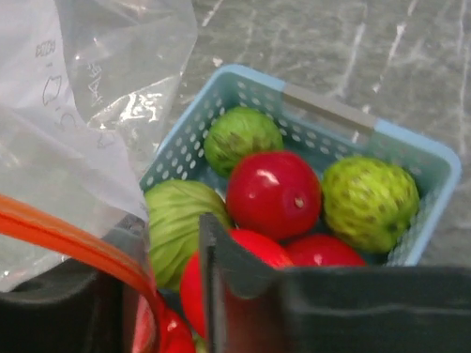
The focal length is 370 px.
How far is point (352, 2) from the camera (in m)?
0.437
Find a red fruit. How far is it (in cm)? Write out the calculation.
Position in the image: (274, 190)
Endpoints: (227, 195), (321, 195)
Apparent size = 321 - 227 = 94 px
Real size ≈ 7.3 cm
Distance = focal length · real size / apparent size = 370 · 7.3 / 94 = 28.7 cm
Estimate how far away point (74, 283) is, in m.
0.077
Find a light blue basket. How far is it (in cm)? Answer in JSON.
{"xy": [324, 130], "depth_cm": 32.0}
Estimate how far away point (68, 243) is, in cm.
8.6
